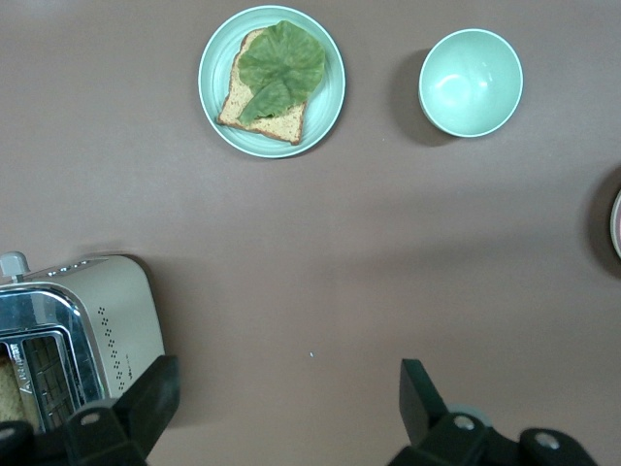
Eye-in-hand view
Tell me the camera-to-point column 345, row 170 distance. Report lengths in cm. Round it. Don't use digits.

fifty-five centimetres

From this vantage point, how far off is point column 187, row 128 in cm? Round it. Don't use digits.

fifty-four centimetres

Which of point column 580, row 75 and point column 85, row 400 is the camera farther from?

point column 580, row 75

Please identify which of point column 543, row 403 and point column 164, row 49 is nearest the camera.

point column 164, row 49

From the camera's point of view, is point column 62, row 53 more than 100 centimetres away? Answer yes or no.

no

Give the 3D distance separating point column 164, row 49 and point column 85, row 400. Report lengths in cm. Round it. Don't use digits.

forty-six centimetres

